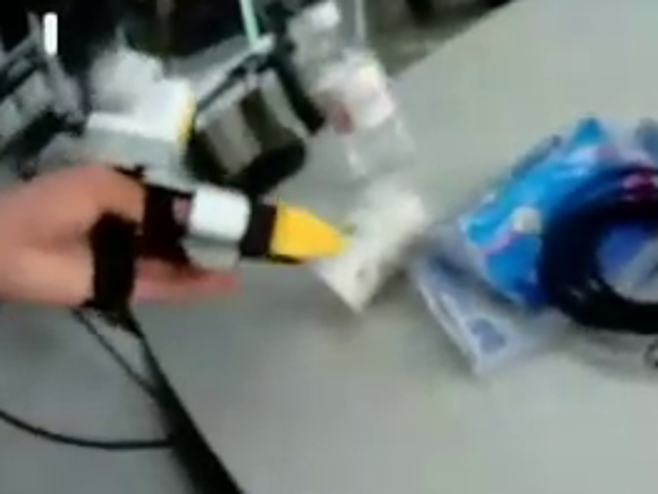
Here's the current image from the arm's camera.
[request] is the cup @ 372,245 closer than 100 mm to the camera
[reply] no
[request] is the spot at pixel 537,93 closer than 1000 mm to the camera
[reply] yes
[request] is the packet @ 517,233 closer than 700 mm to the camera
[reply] yes
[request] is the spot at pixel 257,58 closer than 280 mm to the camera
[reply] no
